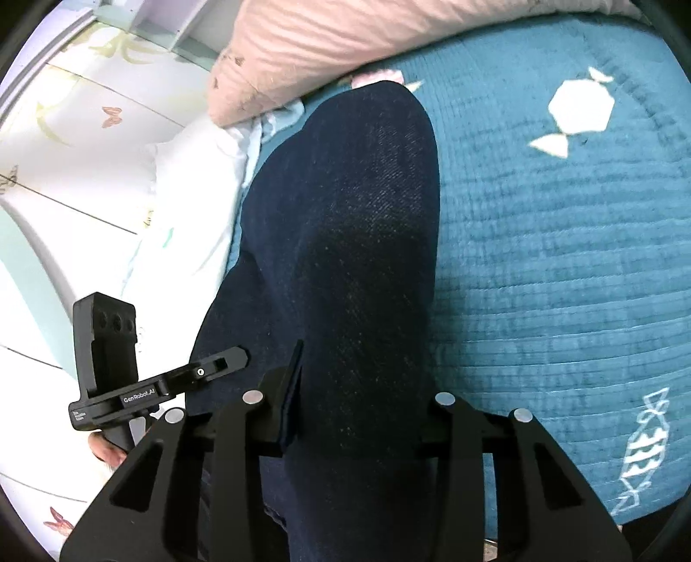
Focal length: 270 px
Of the point at (505, 181) and the point at (156, 303), the shallower in depth is the point at (505, 181).
The actual distance between the point at (156, 303) and the point at (150, 350) is close to 0.10 meters.
From the camera's viewpoint, the farther of the point at (337, 80) and the point at (488, 83) is the point at (337, 80).
